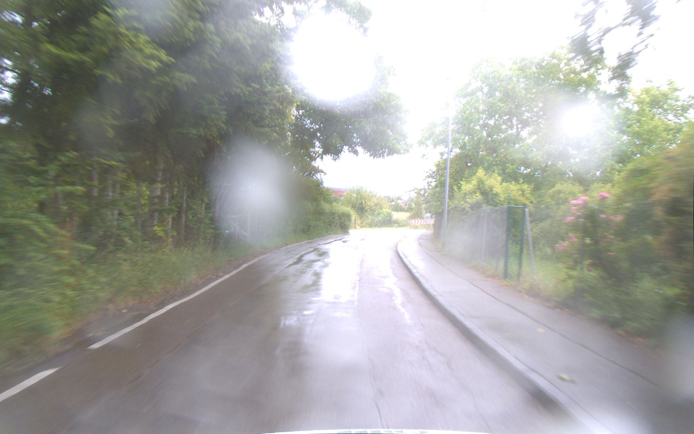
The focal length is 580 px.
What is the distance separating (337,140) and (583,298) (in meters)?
13.9

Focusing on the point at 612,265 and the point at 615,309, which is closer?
the point at 615,309

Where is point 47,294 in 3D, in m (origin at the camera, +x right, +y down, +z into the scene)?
(-3.36, 0.84, 6.42)

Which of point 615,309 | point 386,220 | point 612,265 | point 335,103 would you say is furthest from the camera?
point 386,220

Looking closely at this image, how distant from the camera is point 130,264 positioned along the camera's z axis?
8890 mm

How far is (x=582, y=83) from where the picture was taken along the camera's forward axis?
26.4 meters

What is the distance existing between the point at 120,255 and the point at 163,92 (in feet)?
9.40

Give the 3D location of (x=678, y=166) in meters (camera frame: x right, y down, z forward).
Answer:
(3.53, -0.49, 6.32)

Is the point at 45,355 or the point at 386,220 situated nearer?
the point at 45,355

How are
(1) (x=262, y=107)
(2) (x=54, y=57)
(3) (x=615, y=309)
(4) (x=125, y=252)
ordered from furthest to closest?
1. (1) (x=262, y=107)
2. (4) (x=125, y=252)
3. (3) (x=615, y=309)
4. (2) (x=54, y=57)

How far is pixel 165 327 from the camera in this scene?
24.7 feet

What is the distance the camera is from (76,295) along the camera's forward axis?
691 centimetres

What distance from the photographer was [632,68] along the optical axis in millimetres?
4434

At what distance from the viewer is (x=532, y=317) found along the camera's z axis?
26.1 ft

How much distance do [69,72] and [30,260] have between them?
2.09 metres

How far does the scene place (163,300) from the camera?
32.7ft

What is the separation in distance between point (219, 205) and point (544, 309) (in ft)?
37.5

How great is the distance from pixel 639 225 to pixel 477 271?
6.70 meters

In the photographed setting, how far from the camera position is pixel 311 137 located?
20281 mm

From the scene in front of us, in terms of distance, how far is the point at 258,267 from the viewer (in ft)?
50.5

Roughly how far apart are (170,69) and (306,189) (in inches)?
888

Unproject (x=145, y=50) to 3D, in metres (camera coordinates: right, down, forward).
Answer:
(-2.40, -1.79, 6.76)

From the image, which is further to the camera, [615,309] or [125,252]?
[125,252]
